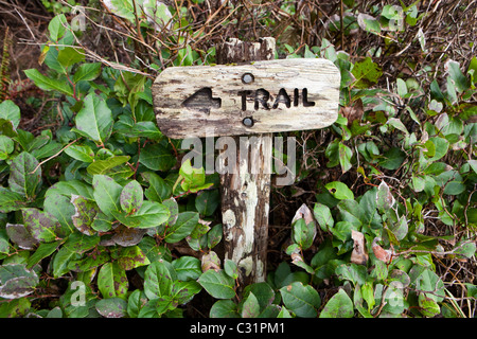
For a two-finger grasp, how wide is the wooden post at (x=247, y=180), in cm? Leave out the unit.
9.6
For a two-finger grasp, how wide is the broad green leaf at (x=145, y=215), in cm? Leave out the unit.
4.7
How long is the broad green leaf at (x=145, y=215) in actual size, in cm? Leave out the unit.
9.4
How far is the wooden post at (x=247, y=180) from me, looking through this camera, in cm? Leave out the unit.
87.5
